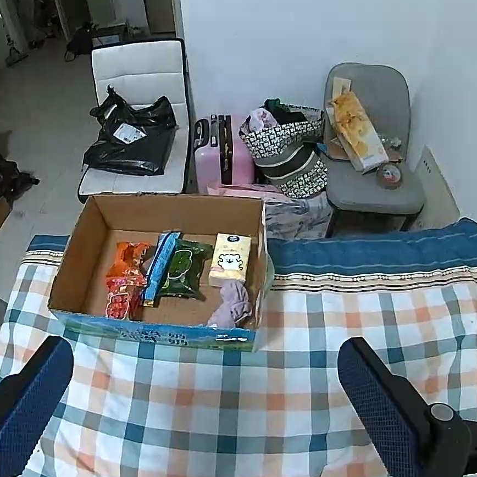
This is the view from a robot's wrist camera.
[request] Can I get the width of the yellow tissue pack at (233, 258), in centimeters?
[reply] That'd be about 6.1 cm.
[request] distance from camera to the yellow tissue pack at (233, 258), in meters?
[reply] It's about 0.578 m away.
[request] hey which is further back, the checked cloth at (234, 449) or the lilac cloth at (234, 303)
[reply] That's the lilac cloth.
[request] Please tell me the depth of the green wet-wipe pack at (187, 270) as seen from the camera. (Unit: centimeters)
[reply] Roughly 57.6 cm.
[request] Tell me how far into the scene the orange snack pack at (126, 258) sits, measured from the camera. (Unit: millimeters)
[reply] Close to 605 mm.
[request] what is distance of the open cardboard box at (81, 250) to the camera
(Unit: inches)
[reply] 23.2 in.
